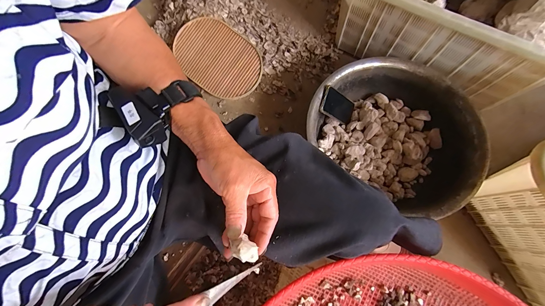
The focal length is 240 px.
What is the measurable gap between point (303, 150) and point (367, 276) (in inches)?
8.48

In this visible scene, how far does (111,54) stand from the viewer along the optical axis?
0.273 metres

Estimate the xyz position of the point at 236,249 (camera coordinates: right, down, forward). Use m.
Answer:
(-0.036, 0.097, 0.246)

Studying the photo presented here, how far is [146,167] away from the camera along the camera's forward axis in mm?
282

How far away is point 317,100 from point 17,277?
2.034 ft

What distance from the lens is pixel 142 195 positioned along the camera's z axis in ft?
0.919

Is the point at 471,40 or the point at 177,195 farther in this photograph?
the point at 471,40

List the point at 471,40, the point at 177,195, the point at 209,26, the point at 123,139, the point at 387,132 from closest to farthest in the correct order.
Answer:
1. the point at 123,139
2. the point at 177,195
3. the point at 471,40
4. the point at 387,132
5. the point at 209,26

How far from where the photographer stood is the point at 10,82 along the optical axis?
14.3cm

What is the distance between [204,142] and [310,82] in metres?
0.634

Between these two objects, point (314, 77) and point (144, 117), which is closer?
point (144, 117)

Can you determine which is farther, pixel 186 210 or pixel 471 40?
pixel 471 40

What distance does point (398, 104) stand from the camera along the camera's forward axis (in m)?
0.762

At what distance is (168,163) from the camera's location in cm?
30.8

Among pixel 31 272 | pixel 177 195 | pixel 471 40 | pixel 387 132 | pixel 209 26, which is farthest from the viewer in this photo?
pixel 209 26

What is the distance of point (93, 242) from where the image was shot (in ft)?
0.774

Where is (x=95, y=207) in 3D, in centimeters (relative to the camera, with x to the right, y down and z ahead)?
(-16.9, 5.2, 23.3)

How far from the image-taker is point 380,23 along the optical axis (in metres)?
0.679

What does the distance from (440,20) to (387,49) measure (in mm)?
186

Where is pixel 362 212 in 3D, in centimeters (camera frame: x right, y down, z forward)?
(10.2, 6.8, 27.7)

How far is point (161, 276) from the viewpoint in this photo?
384 millimetres

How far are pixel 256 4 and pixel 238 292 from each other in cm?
95.9

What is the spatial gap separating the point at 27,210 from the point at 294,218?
23.8 centimetres
